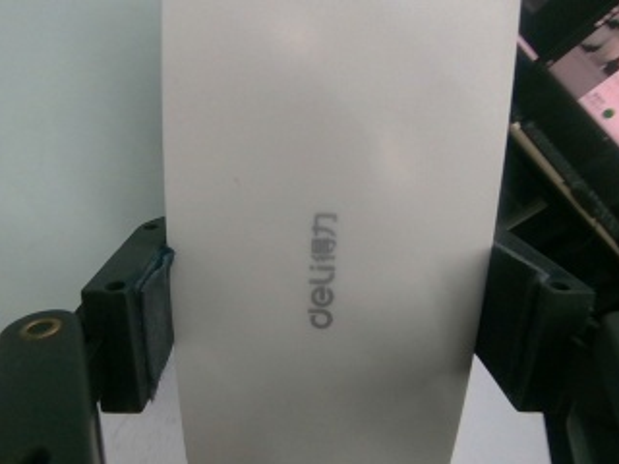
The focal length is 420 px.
Please tell me the depth of point [407, 122] as seen from the camera. Answer in a sentence.
Answer: Point [407, 122] sits about 8.1 centimeters away.
Determine whether point [84, 437] or point [476, 138] is closer to the camera. Answer in a sentence.
Answer: The closer one is point [84, 437].
Depth of point [93, 306] from the viewer? Tell me briefly.
Answer: Roughly 6.6 centimeters.
I need the actual distance from point [610, 383] to point [178, 60], not the on-screen one. Tell me briefly.
Answer: Around 8.7 centimeters.
How far is point [610, 383] from me, looking through this camera? Tell me briefly.
Answer: Roughly 6.2 centimeters from the viewpoint.
What's the 3D distance point [407, 122] to point [84, 437]? Tell me briefly.
Answer: Around 7.2 centimeters.
In the actual world, point [476, 138] is how far from point [93, 306]? Tell me briefly.
Answer: Somewhere around 7.5 centimeters.
Estimate the distance between the camera and point [523, 360]. Answer in a sentence.
Answer: The camera is 7.8 centimeters from point [523, 360].
